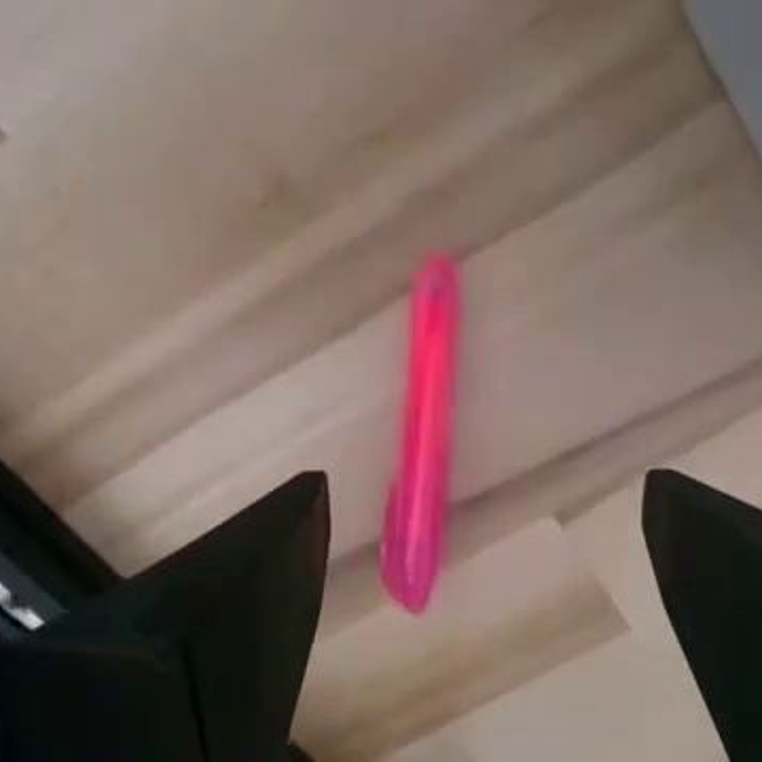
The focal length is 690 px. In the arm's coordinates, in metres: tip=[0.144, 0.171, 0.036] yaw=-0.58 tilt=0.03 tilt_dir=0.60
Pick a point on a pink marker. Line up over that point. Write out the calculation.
Pink marker: pixel (424, 432)
Spot straight below the gripper: (472, 395)
Offset right in the picture ~ -0.012 m
Offset up in the picture ~ -0.007 m
Picture right, in the arm's axes = (cos(yaw), sin(yaw)) = (cos(-0.58), sin(-0.58)) = (0.836, -0.548)
Picture up, in the arm's axes = (-sin(yaw), cos(yaw)) = (0.548, 0.836)
Move = offset right * picture right + offset up * picture up = -0.012 * (0.836, -0.548) + (-0.007) * (0.548, 0.836) = (-0.014, 0.001) m
New position = tip + move = (0.144, 0.171) + (-0.014, 0.001) = (0.130, 0.172) m
Length of the move = sqrt((-0.014)**2 + 0.001**2) = 0.014 m
Lined up already (within 0.02 m)? 0.014 < 0.02, so yes
